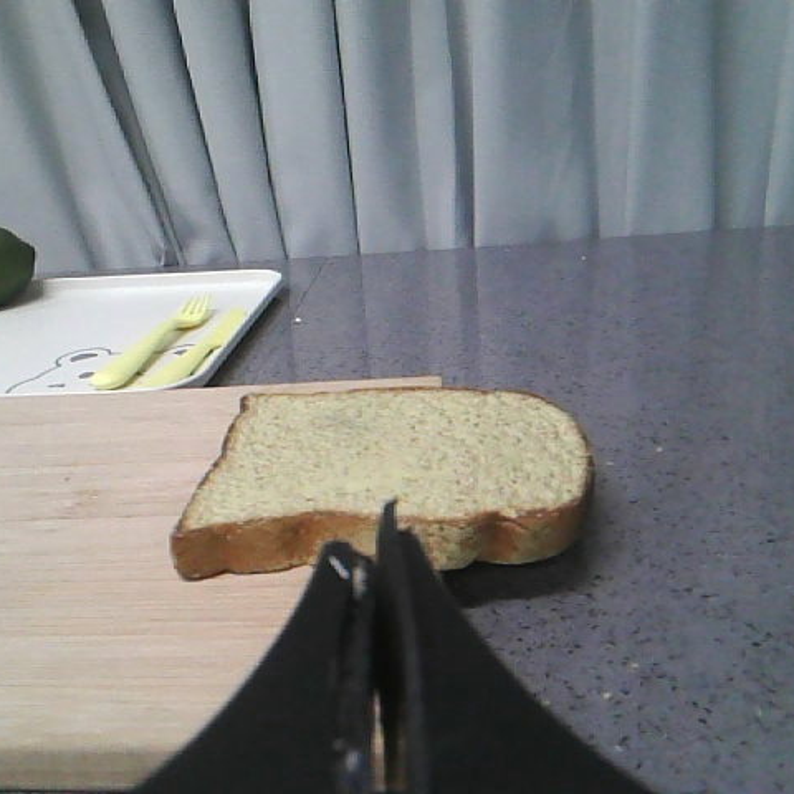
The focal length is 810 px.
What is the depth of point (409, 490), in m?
0.277
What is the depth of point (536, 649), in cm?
24.8
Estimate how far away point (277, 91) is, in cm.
73.0
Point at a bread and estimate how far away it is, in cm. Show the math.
Position in the image: (488, 470)
Opposite edges: (198, 487), (592, 471)
Size in pixels = √((592 - 198)² + (487 - 471)²) = 394 px
Real size ≈ 14.0 cm
Distance from the camera = focal length · real size / size in pixels = 810 · 14.0 / 394 = 28.8 cm
